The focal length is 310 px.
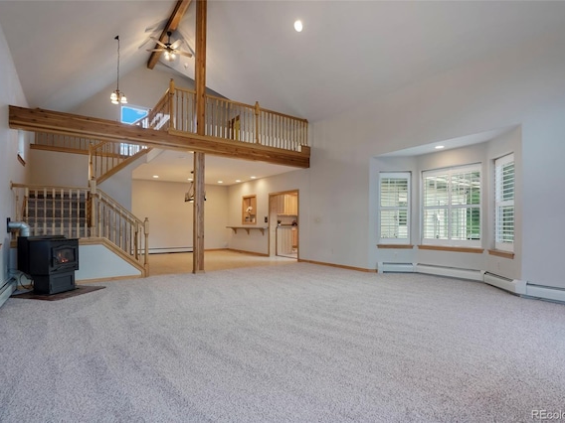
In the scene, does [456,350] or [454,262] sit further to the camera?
[454,262]

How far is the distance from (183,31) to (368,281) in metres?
7.63

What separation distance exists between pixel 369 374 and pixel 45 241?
15.1 ft

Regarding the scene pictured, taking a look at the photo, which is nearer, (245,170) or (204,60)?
(204,60)

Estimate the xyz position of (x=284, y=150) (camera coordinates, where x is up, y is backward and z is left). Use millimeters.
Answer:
(1533, -7822, -58)

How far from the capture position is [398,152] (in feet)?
21.4

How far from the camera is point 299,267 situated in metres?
7.51

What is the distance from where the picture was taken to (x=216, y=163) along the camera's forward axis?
782 centimetres

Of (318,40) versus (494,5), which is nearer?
(494,5)

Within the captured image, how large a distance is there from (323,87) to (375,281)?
4.33 m

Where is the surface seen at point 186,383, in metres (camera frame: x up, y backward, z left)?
(-1.16, -2.08, 0.65)

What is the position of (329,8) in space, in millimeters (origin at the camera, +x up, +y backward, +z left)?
(3476, -5346, -805)

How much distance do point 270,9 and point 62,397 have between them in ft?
21.6

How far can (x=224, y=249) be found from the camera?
39.3 feet

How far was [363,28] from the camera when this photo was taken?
17.7ft

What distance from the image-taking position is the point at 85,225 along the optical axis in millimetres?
6182

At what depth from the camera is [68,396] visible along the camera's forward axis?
6.29ft

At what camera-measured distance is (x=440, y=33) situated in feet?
16.4

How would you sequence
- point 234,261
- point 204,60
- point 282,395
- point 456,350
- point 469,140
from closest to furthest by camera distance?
point 282,395
point 456,350
point 469,140
point 204,60
point 234,261

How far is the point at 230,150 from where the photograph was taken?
6869mm

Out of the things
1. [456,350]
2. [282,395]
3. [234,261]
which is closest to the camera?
[282,395]

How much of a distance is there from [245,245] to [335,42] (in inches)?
285

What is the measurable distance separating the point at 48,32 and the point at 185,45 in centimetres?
458
